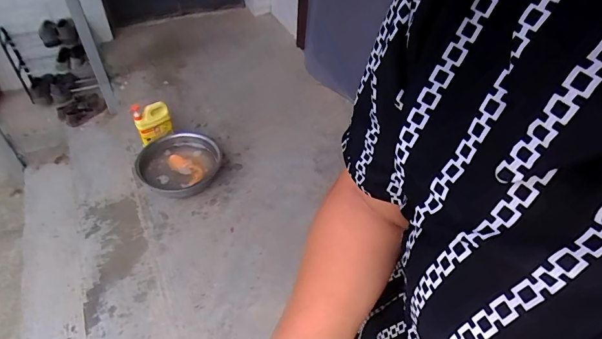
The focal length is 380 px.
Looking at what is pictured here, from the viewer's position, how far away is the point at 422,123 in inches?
7.99

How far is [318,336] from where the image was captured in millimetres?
326

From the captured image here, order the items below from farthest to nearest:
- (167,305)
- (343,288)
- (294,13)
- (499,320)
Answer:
(294,13) > (167,305) > (343,288) > (499,320)

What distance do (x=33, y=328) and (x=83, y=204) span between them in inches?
21.12

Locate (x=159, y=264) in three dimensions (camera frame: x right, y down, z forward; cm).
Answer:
(-49.8, 33.4, 134.9)

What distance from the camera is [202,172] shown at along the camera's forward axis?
5.205ft

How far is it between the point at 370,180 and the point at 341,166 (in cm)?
141.5

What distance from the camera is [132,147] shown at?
1.790 m

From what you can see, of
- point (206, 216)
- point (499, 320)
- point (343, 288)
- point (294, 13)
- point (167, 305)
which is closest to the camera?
point (499, 320)

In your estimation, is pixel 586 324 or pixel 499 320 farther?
pixel 499 320

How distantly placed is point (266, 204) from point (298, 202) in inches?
5.22

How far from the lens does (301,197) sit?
61.97 inches

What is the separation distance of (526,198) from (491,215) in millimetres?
17

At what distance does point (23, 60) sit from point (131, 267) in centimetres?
161.5

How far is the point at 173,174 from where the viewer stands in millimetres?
1554

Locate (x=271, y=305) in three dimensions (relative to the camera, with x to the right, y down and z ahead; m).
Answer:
(-0.096, 0.444, 1.255)

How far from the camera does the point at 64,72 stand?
7.228ft

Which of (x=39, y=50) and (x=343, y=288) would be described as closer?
(x=343, y=288)

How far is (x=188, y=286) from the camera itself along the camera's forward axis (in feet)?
4.255

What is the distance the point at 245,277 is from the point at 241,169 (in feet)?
1.646

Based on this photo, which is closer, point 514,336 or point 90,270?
point 514,336

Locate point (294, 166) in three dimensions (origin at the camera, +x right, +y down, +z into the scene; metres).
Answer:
(-0.026, -0.012, 1.638)

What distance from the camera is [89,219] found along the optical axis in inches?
67.76
